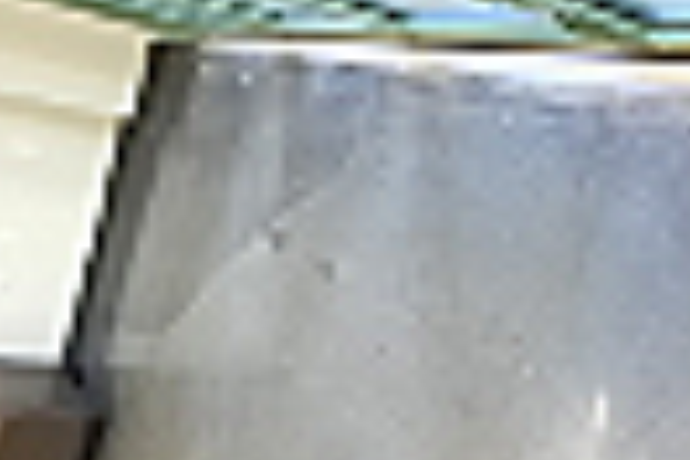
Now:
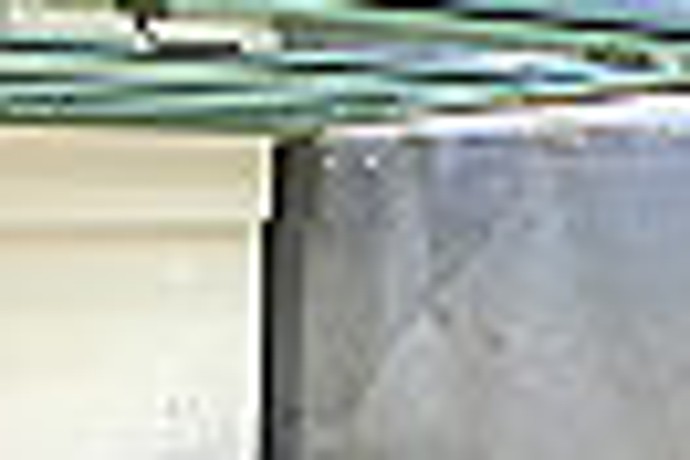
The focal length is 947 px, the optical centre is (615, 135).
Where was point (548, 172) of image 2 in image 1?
[411, 112]
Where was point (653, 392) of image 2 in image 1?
[461, 338]
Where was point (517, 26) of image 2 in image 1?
out of view
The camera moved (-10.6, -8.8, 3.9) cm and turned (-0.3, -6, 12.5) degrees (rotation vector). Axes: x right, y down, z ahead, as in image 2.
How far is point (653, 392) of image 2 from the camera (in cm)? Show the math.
In image 1: (461, 338)
Lens distortion: small
With the camera's turn undone = (461, 338) rotated by (0.3, 6, -12.5) degrees = (607, 349)
Shift in x = 607 - 653 = -46 px
Pixels from centre = 607 - 615 = -8 px
Depth = (focal length · move right - pixels from centre · move ahead) / shift = (947 · (-10.6) - (-8) · 3.9) / (-46) = (-10038.2 - (-31.2)) / (-46) = -10007 / (-46) = 217.5 cm
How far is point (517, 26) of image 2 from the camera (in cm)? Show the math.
In image 1: out of view, so can't triangulate
Depth by eye ≈ 142.3 cm
